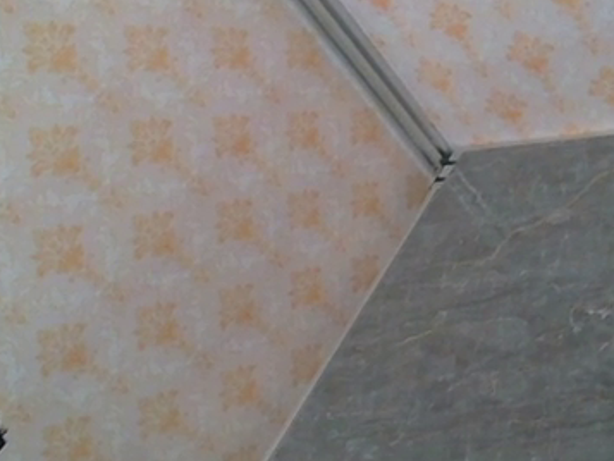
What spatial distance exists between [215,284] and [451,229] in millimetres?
271

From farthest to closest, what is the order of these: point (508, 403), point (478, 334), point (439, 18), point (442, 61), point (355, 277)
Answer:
point (355, 277) > point (442, 61) > point (439, 18) > point (478, 334) > point (508, 403)

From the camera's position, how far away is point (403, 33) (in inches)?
31.16

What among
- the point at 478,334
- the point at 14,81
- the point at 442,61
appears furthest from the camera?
the point at 442,61

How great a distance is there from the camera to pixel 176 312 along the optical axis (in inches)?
28.87

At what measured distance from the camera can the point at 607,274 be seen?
1.812 feet

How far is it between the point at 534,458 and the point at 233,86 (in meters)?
0.505

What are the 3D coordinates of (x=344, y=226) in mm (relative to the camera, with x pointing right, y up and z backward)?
(49, 5, -855)

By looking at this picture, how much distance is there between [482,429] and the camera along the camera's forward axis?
533 millimetres

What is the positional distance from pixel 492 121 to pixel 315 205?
9.44 inches

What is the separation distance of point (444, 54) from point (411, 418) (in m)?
0.420

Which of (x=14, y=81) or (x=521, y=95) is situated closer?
(x=14, y=81)

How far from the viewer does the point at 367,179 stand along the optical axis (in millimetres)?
873

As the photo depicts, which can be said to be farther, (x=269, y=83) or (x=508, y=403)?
(x=269, y=83)

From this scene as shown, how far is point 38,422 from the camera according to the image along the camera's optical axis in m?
0.657

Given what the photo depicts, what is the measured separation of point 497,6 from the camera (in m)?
0.675

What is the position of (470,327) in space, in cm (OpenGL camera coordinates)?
(15.6, -9.3, -62.5)

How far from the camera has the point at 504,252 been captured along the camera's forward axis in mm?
666

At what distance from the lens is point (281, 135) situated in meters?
0.804

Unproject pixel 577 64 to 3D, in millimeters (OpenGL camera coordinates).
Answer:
(274, 169, -668)

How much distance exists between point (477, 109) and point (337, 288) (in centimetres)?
28.0

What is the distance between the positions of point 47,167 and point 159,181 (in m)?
0.108

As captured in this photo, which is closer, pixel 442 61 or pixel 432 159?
pixel 442 61
